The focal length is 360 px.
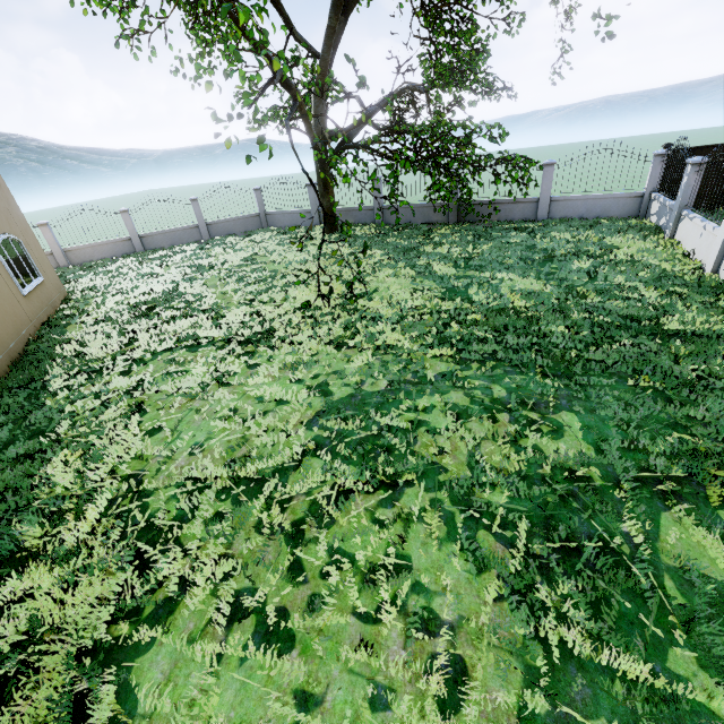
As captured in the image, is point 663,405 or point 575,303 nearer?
point 663,405

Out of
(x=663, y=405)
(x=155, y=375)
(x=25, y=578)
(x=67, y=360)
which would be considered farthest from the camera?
(x=67, y=360)

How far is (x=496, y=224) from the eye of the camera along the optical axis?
52.5 ft

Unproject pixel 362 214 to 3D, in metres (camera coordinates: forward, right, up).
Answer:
(19.03, 0.03, 7.76)

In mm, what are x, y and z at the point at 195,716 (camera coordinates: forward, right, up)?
(3109, -1433, -3046)

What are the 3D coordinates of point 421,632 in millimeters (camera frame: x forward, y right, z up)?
(3338, 548, -2498)

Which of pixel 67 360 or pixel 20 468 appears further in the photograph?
pixel 67 360

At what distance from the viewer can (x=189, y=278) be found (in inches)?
573

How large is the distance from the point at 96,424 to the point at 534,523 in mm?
7120

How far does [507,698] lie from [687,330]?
7432 millimetres

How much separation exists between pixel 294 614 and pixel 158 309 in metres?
10.8

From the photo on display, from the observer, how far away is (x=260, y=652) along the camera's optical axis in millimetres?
3295

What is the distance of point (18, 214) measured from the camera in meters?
12.4

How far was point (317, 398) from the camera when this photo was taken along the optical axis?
21.6 ft

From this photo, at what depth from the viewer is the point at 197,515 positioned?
4.79 metres

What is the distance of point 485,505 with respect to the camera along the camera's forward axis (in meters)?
4.34

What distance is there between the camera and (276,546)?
14.1 ft

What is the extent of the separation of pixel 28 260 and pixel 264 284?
781cm

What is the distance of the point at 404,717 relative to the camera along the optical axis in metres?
2.84

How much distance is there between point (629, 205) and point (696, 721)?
16.6 m

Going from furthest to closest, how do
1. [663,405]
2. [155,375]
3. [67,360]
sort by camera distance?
[67,360], [155,375], [663,405]

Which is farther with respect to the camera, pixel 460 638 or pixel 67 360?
pixel 67 360

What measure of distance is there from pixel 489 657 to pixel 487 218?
16929mm
